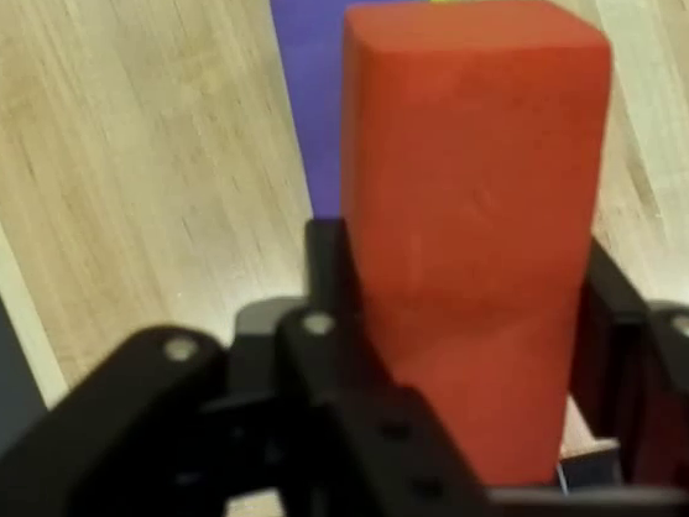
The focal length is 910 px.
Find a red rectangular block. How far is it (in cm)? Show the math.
Location: (471, 155)
Edge pixels: (350, 240), (588, 244)
Apparent span = √((588 − 350)² + (244 − 240)²) = 238 px
True span ≈ 3.6 cm
Distance from the camera = focal length × true span ÷ apparent span = 910 × 3.6 ÷ 238 = 13.8 cm
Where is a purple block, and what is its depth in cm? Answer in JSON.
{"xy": [303, 67], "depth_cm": 24.0}
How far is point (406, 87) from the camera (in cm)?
12.7
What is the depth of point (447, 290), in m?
0.139
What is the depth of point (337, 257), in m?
0.148
